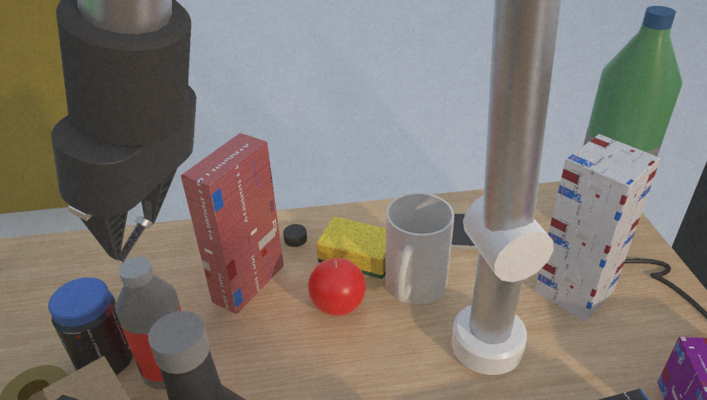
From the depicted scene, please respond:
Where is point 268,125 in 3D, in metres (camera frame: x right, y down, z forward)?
(-0.326, -0.285, 2.279)

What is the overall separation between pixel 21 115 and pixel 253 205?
1.323 m

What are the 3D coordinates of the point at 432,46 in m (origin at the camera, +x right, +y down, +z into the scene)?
(0.372, -0.727, 2.820)

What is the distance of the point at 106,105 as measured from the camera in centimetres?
32.5

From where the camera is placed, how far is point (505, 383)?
25.37 inches

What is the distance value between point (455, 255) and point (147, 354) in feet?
1.335

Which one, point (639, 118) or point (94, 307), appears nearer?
point (94, 307)

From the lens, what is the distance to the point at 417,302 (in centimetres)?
73.5

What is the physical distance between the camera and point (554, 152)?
208.4 cm

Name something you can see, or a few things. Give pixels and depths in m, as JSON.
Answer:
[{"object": "cap", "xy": [295, 235], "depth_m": 0.822}]

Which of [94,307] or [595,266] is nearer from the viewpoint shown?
[94,307]

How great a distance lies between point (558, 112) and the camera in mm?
2306

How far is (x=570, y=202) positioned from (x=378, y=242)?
0.246 m

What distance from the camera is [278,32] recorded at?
300.0 centimetres

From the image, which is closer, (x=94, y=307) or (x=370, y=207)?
(x=94, y=307)

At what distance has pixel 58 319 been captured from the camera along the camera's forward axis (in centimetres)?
59.7

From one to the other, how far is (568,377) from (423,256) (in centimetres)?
20.4

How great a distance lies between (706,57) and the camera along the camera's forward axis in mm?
2650
